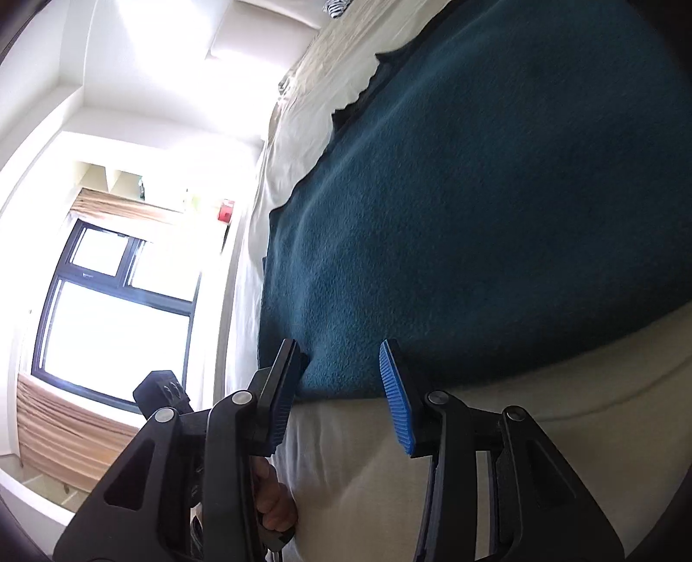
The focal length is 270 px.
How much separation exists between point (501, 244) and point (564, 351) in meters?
0.049

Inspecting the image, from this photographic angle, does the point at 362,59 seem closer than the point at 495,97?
No

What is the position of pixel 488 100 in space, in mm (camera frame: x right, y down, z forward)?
(83, -99, 109)

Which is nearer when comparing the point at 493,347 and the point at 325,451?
the point at 493,347

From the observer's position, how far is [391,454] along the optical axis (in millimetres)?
121

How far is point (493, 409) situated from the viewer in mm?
85

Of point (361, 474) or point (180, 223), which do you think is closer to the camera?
point (361, 474)

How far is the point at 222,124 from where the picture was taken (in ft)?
5.501

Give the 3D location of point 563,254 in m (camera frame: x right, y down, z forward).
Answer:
(0.081, -0.008, 0.072)

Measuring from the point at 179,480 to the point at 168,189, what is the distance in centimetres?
234.6

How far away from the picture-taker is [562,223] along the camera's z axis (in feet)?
0.242

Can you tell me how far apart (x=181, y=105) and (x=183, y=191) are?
725 millimetres

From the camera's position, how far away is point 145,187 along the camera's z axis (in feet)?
5.622

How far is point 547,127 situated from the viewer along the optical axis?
7.9 cm

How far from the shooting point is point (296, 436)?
21.5cm

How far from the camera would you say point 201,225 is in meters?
2.009

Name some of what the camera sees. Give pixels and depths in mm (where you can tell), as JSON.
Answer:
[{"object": "window", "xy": [113, 311]}, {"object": "shelf", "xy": [143, 182], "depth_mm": 1668}]

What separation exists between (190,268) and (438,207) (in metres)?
2.360
